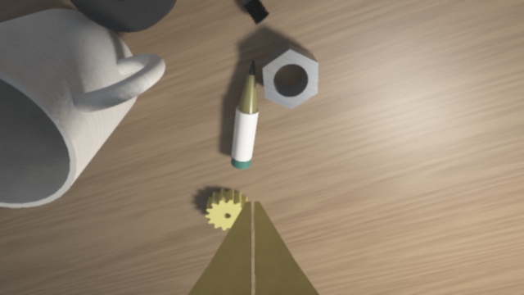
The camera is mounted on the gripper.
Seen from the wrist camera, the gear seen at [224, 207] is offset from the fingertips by 2.9 centimeters to the left.
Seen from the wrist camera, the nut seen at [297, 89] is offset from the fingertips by 3.4 centimeters to the right.
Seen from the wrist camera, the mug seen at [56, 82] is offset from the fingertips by 9.1 centimeters to the left.
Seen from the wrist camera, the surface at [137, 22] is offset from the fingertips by 7.1 centimeters to the left.
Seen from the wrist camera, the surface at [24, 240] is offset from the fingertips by 25.4 centimeters to the left.
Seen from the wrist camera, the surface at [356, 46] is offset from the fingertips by 7.7 centimeters to the right.
